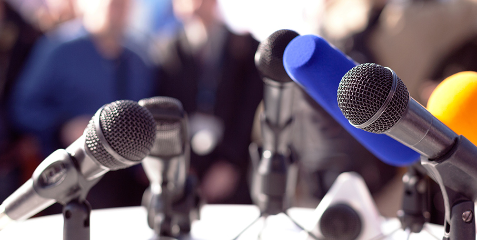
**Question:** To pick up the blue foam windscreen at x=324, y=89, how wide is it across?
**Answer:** Probably around 0.046 m.

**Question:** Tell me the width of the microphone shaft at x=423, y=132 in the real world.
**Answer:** About 0.030 m, judging by the image.

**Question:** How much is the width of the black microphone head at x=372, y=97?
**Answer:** Looks like 0.052 m.

